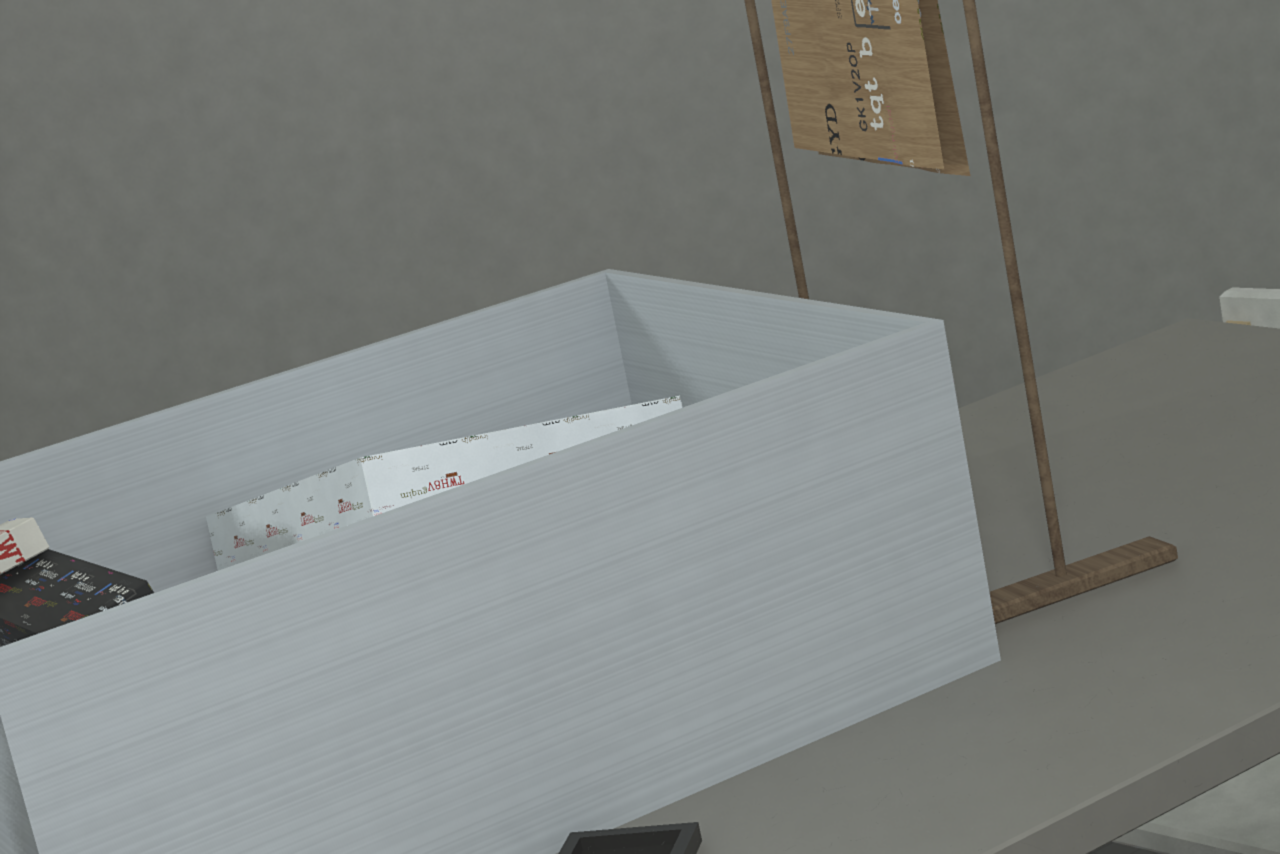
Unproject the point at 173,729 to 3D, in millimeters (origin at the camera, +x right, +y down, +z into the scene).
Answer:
(-239, 155, 1326)

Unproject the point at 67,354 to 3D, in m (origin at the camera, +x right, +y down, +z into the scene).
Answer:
(-1.097, -0.139, 4.962)

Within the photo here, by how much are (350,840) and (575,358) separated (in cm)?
56.7

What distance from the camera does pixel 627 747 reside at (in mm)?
1470

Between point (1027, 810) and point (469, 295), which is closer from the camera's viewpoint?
point (1027, 810)

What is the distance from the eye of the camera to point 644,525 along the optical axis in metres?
1.46

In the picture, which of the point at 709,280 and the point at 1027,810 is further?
the point at 709,280

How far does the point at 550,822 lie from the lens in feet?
4.76

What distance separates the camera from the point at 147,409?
16.351 feet

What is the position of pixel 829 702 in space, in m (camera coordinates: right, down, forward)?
(0.113, 0.164, 1.539)

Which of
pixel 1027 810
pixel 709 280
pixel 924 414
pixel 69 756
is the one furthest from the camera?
pixel 709 280

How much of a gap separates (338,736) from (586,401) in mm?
552

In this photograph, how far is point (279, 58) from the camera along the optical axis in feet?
15.70

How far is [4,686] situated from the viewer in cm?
127.8

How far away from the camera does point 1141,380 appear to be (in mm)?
2131

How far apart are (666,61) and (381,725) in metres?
3.47

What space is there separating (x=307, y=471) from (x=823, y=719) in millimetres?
437

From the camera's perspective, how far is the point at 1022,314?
64.69 inches

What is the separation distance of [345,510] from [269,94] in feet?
11.19

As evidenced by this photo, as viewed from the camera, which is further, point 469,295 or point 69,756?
point 469,295

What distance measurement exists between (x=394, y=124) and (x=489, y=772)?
11.433 ft

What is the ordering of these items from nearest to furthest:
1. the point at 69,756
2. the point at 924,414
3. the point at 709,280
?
the point at 69,756 < the point at 924,414 < the point at 709,280

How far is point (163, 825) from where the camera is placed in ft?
4.37
